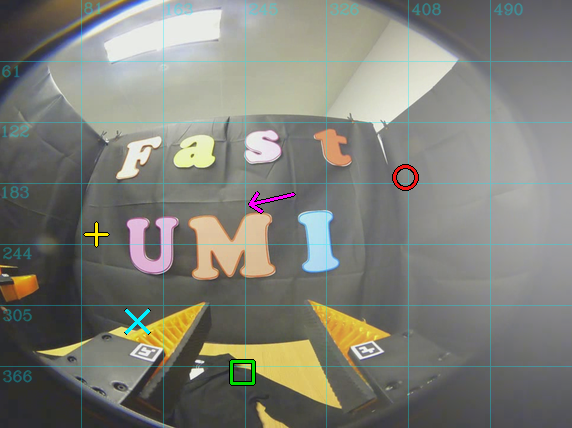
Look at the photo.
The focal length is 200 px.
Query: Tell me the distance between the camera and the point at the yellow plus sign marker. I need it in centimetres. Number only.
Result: 68.6
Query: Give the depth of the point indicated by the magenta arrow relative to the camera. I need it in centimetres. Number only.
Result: 86.3
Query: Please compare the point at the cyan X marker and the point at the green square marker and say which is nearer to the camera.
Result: point at the green square marker
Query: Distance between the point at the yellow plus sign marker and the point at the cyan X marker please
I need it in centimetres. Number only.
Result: 58.5
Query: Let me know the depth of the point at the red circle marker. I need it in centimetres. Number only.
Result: 99.5
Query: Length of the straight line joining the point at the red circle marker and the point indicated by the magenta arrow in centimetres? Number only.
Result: 90.0
